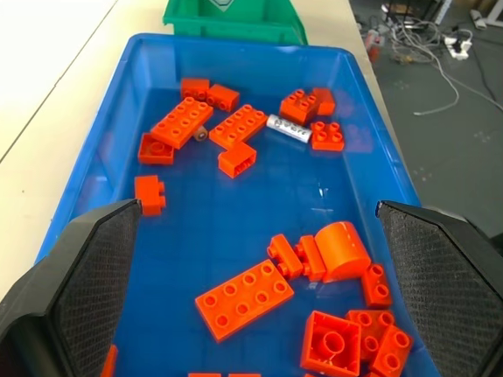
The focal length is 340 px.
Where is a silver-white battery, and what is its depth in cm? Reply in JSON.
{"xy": [275, 122], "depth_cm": 32.9}
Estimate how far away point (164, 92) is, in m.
0.36
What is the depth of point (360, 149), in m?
0.29
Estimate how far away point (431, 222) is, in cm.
7.9
